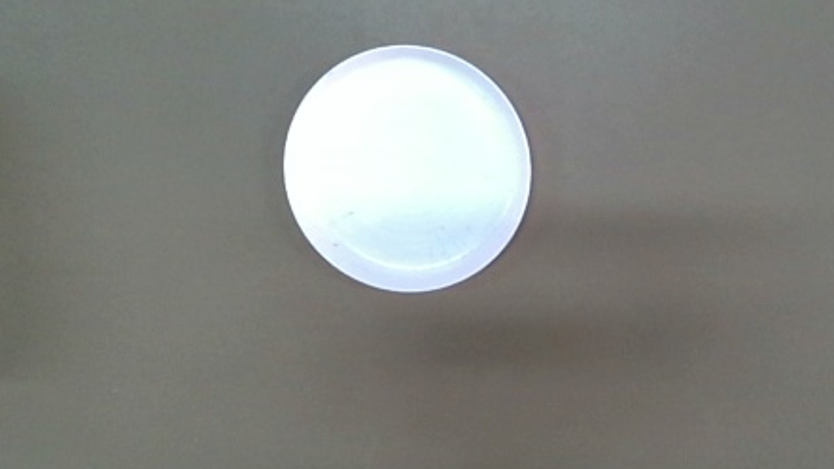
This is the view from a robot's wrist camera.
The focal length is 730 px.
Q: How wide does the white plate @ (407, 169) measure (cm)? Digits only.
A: 18.7
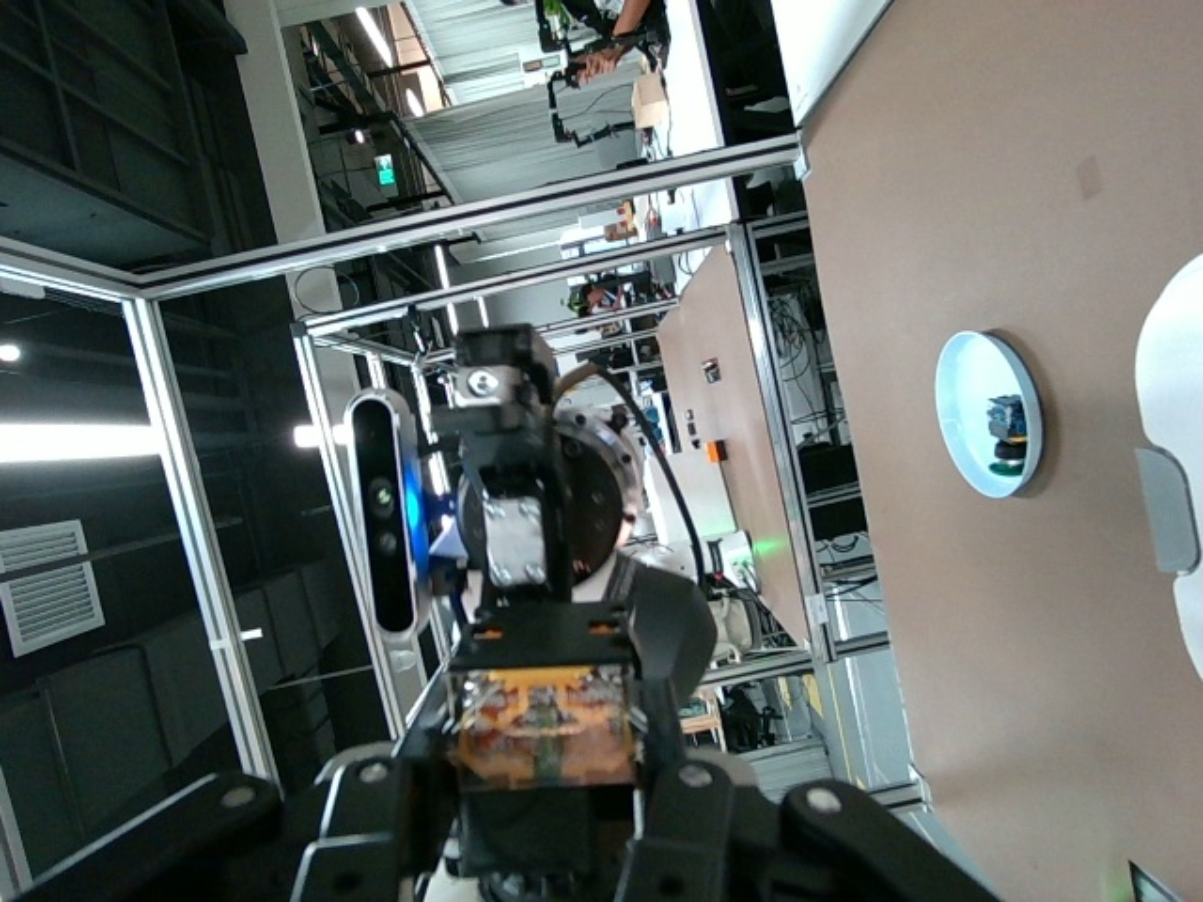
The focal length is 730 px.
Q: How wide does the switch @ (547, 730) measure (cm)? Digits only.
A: 2.0
